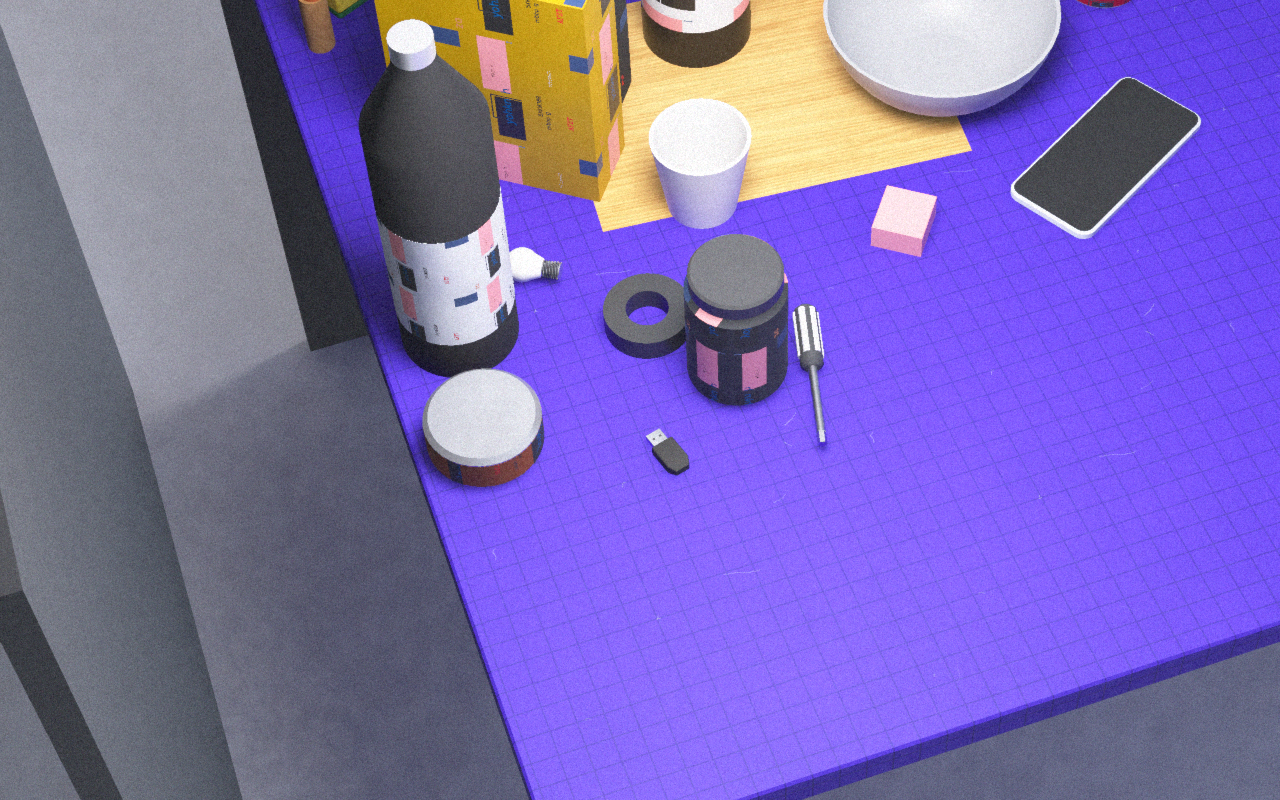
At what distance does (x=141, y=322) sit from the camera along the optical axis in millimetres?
3014

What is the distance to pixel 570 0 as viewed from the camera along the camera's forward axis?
1.73 metres

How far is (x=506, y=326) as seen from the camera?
1789 mm

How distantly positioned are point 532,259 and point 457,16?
19.0 centimetres

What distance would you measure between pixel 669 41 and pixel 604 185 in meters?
0.14

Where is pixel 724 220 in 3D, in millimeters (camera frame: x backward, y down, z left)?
(-1875, -137, -64)

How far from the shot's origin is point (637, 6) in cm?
201.6

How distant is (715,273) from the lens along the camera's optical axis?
1.70 m

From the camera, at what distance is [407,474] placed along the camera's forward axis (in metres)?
2.87

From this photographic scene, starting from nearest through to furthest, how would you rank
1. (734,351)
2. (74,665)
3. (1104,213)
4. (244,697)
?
(74,665) < (734,351) < (1104,213) < (244,697)

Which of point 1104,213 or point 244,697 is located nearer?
point 1104,213

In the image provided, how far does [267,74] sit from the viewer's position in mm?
2594

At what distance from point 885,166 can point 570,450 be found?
353 mm

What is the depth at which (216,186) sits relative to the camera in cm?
313.7

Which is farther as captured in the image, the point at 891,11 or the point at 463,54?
the point at 891,11

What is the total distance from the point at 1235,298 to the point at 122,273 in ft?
5.42

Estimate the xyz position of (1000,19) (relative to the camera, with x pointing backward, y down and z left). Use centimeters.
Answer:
(-196.4, -30.4, -28.8)
